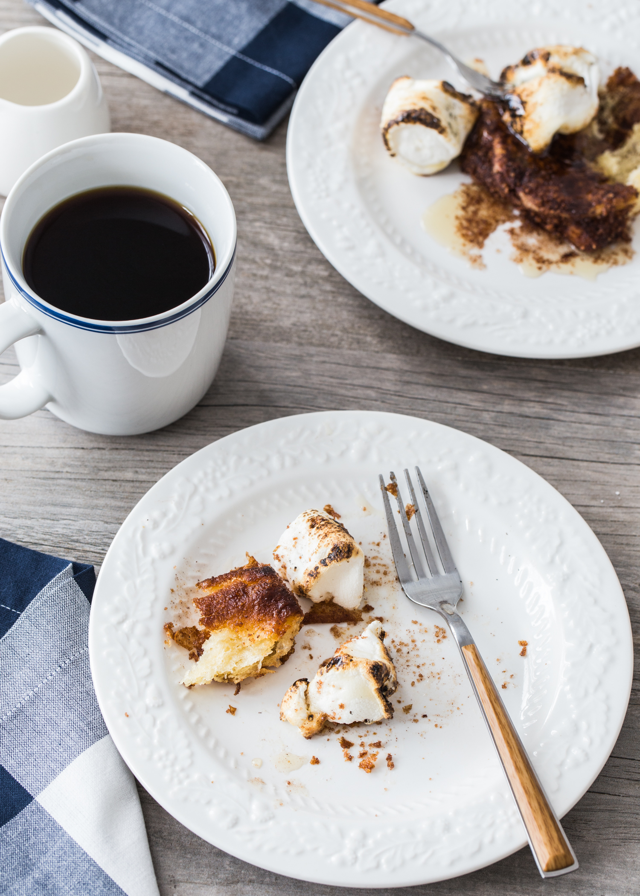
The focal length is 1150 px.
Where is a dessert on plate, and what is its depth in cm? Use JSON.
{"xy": [240, 626], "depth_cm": 49.6}
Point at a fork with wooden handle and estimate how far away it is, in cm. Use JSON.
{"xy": [484, 685], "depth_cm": 48.1}
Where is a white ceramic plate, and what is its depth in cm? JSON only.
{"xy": [430, 752], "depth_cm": 48.9}
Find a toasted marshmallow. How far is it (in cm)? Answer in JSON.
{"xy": [345, 686], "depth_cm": 47.7}
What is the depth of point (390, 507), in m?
0.534
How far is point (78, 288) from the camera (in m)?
0.517
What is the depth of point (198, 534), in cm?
52.4
